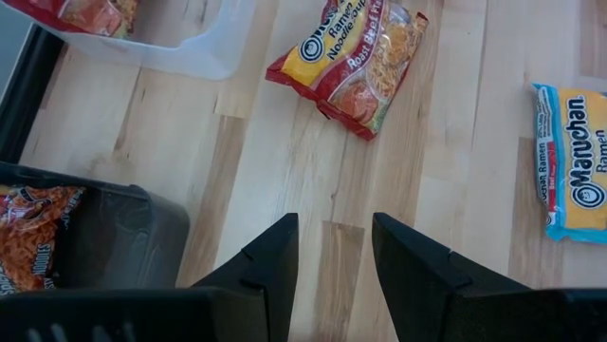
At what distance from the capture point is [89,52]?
324mm

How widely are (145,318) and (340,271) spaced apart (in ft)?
0.85

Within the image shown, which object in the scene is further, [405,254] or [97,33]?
[97,33]

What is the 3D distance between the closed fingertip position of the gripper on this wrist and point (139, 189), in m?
0.18

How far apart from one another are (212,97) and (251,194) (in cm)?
11.1

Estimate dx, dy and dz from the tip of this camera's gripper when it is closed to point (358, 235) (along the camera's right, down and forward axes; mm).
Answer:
(38, 37, 174)

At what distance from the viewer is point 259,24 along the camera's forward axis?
1.092 feet

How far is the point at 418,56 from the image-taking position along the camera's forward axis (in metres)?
0.32

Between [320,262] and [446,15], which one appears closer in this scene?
[320,262]

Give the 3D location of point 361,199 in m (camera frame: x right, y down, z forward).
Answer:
(0.053, 0.024, 0.290)

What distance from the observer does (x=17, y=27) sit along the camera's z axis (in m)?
0.33

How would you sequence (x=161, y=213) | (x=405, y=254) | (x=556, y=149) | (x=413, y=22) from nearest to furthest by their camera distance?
(x=405, y=254) < (x=161, y=213) < (x=556, y=149) < (x=413, y=22)

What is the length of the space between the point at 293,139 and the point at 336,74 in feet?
0.24

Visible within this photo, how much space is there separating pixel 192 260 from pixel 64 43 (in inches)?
11.16

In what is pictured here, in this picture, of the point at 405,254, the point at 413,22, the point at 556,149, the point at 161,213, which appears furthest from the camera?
the point at 413,22

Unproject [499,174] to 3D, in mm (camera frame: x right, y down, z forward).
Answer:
(183, 0, 288)

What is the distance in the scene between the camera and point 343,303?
0.27 meters

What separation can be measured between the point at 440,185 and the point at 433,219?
0.03m

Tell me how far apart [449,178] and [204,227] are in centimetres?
23.7

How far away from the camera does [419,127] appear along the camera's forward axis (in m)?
0.30

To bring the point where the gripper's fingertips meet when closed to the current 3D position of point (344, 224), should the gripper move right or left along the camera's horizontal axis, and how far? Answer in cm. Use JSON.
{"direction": "right", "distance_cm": 2.6}

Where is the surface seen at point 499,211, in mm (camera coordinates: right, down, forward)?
(178, 34, 281)

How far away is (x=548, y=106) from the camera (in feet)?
0.91

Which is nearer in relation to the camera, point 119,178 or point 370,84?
point 370,84

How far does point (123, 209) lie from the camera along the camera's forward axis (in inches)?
11.68

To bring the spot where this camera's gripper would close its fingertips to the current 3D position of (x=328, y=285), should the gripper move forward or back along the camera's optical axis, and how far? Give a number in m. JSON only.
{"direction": "forward", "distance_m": 0.167}

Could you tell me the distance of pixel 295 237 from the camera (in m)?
0.09
